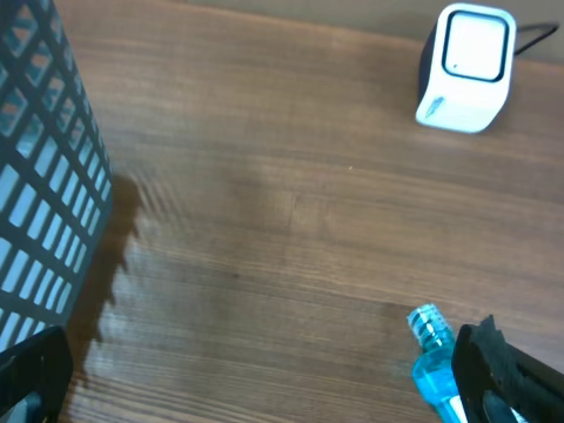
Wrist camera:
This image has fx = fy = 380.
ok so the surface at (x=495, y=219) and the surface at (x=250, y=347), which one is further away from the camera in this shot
The surface at (x=495, y=219) lies farther out.
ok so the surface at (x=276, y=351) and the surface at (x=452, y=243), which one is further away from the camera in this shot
The surface at (x=452, y=243) lies farther out.
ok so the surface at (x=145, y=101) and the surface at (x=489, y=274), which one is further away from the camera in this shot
The surface at (x=145, y=101) lies farther out.
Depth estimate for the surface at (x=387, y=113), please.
Estimated at 49.1 centimetres.
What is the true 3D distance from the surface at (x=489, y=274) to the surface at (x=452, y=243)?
My estimate is 4.7 centimetres.
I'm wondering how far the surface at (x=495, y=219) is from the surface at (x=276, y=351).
About 28.5 centimetres apart.
